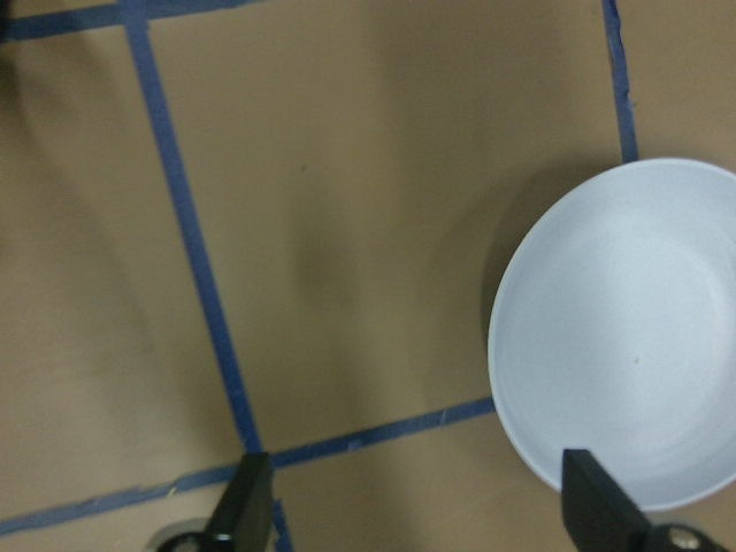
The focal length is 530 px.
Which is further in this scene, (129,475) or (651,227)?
(651,227)

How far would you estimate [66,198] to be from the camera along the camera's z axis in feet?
0.84

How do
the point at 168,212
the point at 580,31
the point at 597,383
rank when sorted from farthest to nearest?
1. the point at 597,383
2. the point at 580,31
3. the point at 168,212

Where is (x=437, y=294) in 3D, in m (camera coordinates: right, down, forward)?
(0.037, 0.009, 0.294)

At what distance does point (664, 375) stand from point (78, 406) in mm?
330

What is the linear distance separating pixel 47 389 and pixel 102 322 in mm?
44

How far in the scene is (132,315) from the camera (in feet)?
0.88

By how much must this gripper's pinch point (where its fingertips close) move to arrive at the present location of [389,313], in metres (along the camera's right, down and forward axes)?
(-0.003, -0.038, 0.131)

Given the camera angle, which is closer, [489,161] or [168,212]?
[168,212]

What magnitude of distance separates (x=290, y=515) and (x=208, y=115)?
0.22m

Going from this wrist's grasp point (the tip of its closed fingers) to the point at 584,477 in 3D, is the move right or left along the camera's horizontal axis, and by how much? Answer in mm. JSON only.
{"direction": "right", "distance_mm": 40}

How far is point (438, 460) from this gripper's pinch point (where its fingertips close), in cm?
15.6

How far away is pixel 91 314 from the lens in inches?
10.48

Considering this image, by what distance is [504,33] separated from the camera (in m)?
0.28

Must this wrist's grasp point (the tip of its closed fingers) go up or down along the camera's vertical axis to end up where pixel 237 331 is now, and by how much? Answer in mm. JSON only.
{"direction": "up", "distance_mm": 29}

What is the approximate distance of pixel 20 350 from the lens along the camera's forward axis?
263mm

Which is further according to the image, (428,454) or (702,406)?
(702,406)

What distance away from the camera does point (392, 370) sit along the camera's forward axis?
11.63 inches

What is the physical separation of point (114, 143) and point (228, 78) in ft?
0.21

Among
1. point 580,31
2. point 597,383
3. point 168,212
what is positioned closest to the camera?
point 168,212

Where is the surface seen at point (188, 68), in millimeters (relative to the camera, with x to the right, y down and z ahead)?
(-89, -102, 259)

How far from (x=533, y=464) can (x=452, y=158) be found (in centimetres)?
16.9

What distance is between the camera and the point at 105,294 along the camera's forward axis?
10.48 inches

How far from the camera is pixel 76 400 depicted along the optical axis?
27.0 centimetres

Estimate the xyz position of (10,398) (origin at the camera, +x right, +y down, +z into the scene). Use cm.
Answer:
(-18.0, 6.0, 26.5)

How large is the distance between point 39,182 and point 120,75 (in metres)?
0.06

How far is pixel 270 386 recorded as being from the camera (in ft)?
0.94
